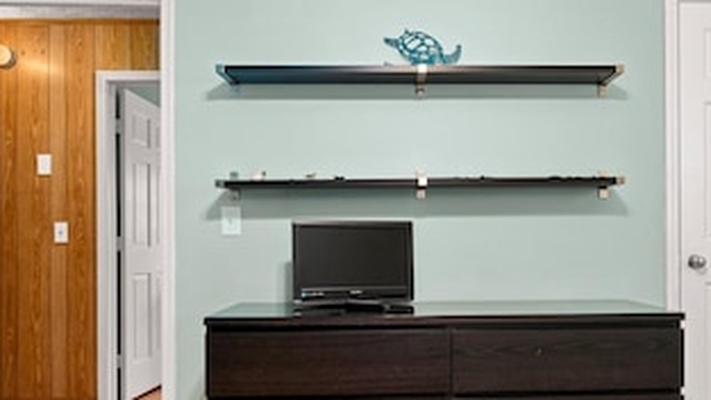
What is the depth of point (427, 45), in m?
2.814
